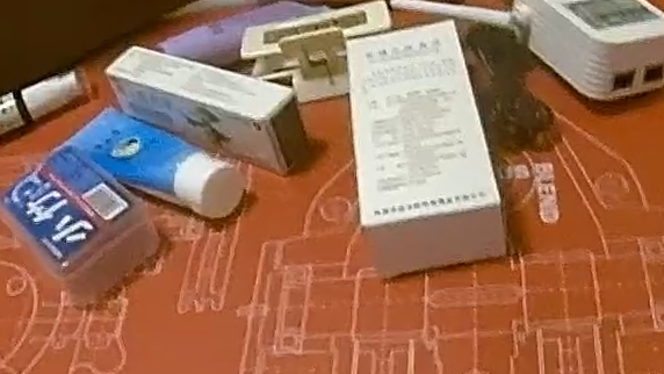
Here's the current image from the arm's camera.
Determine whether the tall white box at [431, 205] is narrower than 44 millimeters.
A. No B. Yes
A
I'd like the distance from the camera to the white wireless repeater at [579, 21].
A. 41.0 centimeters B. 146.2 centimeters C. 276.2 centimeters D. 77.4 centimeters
A
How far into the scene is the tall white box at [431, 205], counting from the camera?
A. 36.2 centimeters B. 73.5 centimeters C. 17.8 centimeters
A
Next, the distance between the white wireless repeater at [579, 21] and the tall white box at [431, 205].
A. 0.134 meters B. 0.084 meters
A
